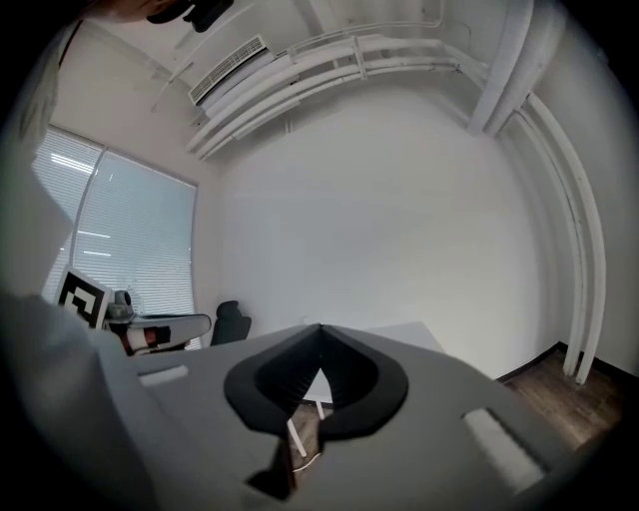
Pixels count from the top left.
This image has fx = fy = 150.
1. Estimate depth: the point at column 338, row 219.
3.3 ft
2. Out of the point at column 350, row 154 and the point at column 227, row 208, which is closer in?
the point at column 350, row 154
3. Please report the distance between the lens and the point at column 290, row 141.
4.2 ft
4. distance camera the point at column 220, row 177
5.3 ft
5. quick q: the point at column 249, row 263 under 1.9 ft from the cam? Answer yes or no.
no
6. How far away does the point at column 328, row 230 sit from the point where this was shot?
3.4 ft
